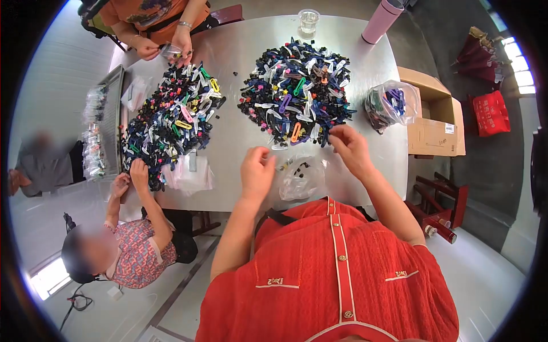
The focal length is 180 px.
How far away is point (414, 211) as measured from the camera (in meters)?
0.921

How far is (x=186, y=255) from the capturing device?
79.0 cm

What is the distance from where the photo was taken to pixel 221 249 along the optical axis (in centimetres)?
35.6

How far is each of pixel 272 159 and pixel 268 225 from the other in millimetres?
169

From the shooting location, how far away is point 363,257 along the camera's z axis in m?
0.204

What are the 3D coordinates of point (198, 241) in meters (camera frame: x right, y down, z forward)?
(-0.656, 0.571, 1.268)

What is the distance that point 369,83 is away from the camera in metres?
0.458

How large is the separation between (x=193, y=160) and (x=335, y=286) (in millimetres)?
533

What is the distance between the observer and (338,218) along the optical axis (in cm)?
31.4

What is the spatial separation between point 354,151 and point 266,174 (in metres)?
0.196

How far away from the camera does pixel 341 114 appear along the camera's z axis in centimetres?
47.4

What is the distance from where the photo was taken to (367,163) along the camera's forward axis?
33.8cm

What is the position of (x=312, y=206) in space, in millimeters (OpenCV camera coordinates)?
(80, 79, 404)

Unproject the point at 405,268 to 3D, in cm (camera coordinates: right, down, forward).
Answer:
(18.5, 13.9, 17.6)

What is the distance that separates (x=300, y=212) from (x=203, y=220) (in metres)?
1.061

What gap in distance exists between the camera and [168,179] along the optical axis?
21.58 inches

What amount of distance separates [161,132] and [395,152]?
81.1 centimetres

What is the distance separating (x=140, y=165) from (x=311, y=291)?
0.673 m
